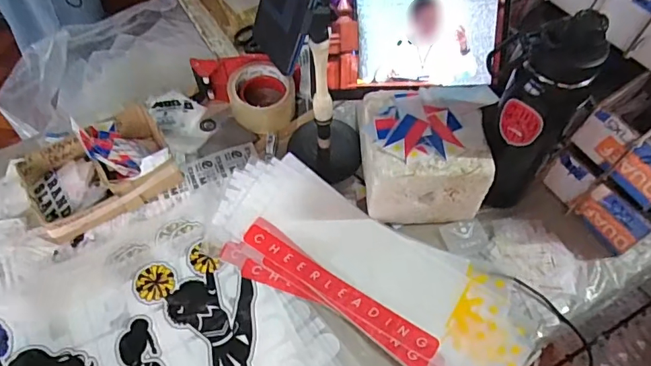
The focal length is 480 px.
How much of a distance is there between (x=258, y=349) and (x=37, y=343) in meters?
0.260

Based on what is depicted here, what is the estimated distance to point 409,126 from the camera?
23.43 inches

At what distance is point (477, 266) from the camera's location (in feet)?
2.027

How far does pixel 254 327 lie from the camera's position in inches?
22.87

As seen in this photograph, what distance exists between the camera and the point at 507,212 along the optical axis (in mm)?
660

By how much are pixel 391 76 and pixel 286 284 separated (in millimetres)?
306

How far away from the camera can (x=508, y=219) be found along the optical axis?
65.6 cm

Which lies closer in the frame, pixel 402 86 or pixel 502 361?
pixel 502 361

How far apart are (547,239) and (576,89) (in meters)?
0.226

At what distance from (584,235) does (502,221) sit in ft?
0.377

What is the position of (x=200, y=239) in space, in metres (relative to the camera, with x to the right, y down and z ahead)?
(-0.167, 0.075, 0.647)

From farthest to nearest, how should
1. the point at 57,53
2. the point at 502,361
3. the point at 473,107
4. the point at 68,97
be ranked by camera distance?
the point at 68,97
the point at 57,53
the point at 473,107
the point at 502,361

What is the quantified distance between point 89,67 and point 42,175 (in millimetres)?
522

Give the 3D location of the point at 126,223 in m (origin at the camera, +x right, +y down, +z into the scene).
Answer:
(-0.271, 0.055, 0.661)

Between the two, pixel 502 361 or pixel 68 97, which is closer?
pixel 502 361

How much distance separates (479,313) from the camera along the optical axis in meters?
0.587

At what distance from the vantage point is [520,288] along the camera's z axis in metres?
0.602

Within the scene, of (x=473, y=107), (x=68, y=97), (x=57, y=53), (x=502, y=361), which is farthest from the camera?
(x=68, y=97)

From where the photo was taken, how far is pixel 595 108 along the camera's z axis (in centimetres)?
57.2

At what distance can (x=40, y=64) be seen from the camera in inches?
37.13

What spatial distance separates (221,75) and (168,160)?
18.9 cm

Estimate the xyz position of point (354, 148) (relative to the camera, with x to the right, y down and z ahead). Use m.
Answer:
(0.042, -0.051, 0.709)

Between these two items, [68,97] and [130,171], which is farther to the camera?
[68,97]
